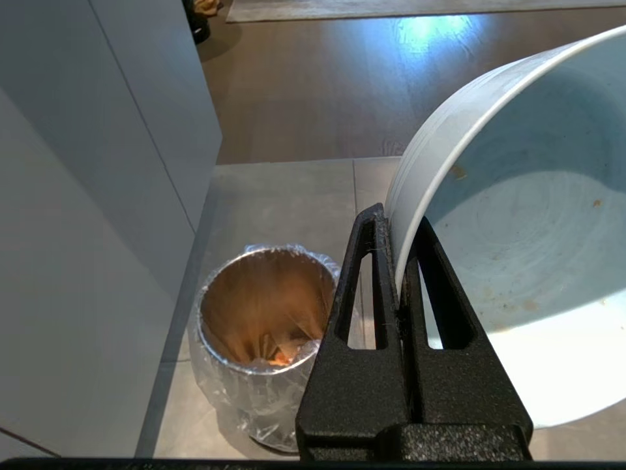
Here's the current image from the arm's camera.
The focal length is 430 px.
[request] Find the distance between the spot at pixel 264,196 and the camera. Measure in mm. No need to be exact.
[reply] 1136 mm
[request] What's the camera depth reading for the trash bin seen at 262,314? Measure in mm. No need to be exact.
[reply] 711 mm
[request] depth of the spot at pixel 154,400 relative to the spot at pixel 128,185, how much more
Measure in mm. No need to be exact.
[reply] 136 mm
[request] Determine the distance from the trash bin seen at 262,314 to the spot at pixel 598,444. Measure in mm. No need to be exact.
[reply] 613 mm
[request] Checking: how far is the spot at pixel 87,319 from my camera right now? Measure in mm. No need to be exact.
[reply] 553 mm
[request] how about the spot at pixel 598,444, is it farther than 1400 mm from the camera
Reply YES or NO.
[reply] NO
[request] What's the camera's distance to the spot at pixel 191,391? Measure in mm. No need to be exact.
[reply] 806 mm
